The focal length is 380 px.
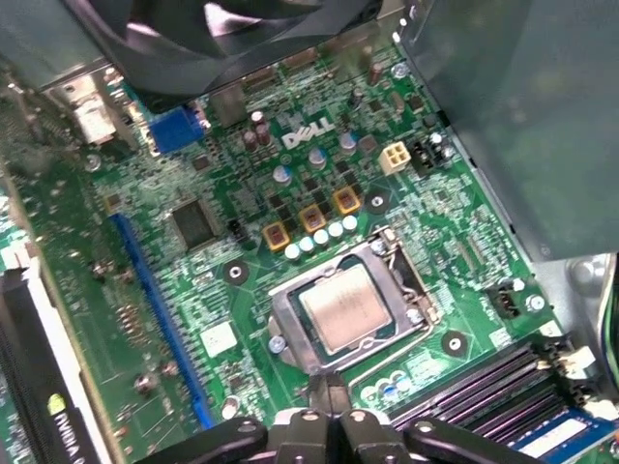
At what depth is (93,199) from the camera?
6.22 inches

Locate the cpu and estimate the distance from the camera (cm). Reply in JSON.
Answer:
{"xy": [346, 305], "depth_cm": 17.2}

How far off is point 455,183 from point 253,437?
15.2 centimetres

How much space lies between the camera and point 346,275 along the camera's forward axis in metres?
0.17

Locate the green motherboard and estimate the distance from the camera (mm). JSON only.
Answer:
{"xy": [242, 203], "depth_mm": 185}

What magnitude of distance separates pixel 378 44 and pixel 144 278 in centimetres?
16.1

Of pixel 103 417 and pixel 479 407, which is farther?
pixel 479 407

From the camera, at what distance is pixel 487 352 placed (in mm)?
177

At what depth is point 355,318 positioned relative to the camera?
17.2cm

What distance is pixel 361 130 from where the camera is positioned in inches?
7.60

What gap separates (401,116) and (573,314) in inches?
5.18

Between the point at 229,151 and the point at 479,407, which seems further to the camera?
the point at 229,151

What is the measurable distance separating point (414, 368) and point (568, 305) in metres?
0.09

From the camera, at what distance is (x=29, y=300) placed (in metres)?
0.10

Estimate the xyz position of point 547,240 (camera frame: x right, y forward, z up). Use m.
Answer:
(0.110, 0.176, -0.002)

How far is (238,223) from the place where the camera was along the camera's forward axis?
17.8 cm

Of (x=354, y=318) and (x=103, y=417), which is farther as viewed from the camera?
(x=354, y=318)

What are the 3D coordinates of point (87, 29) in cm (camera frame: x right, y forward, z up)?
(-5.5, 9.4, 5.1)

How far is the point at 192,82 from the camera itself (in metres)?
0.13
